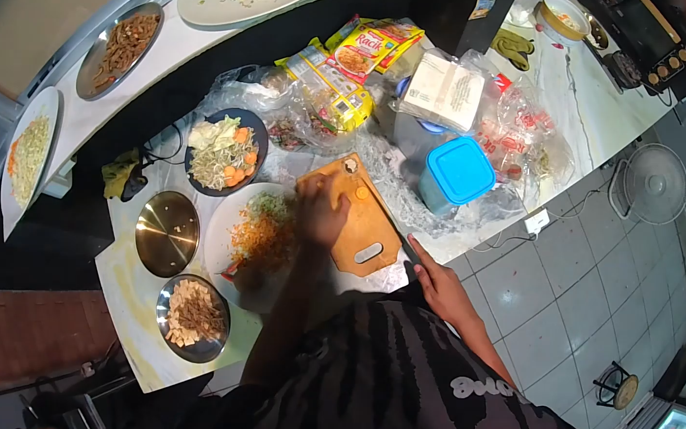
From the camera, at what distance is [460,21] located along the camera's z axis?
0.497m

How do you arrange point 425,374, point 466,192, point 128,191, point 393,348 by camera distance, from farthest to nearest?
point 128,191
point 466,192
point 393,348
point 425,374

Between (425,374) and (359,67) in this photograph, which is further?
(359,67)

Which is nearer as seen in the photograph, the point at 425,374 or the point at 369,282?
the point at 425,374

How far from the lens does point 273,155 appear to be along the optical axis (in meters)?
0.627

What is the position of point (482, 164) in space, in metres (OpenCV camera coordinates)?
(0.221, -0.081, 0.437)

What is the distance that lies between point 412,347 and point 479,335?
0.173 meters

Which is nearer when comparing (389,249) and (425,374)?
(425,374)

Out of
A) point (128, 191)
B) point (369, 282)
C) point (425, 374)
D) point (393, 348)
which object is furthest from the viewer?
point (128, 191)

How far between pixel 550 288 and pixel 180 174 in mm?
1824

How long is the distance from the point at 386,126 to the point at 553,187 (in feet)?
1.379

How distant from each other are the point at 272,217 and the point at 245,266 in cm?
11.2

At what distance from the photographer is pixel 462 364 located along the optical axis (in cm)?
27.1

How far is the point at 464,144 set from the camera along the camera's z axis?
0.448 m

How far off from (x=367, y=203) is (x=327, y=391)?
391 millimetres

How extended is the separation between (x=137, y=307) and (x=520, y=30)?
130.2cm

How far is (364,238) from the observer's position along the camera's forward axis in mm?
578

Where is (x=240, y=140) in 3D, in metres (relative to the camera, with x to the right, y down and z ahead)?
(-0.224, -0.161, 0.611)

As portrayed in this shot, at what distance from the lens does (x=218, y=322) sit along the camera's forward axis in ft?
1.861

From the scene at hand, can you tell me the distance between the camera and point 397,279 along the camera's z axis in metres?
0.577

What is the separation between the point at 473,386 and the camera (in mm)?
231

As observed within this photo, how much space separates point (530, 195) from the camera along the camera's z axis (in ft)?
1.879

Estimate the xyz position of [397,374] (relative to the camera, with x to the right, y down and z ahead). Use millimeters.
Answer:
(52, 160, 264)
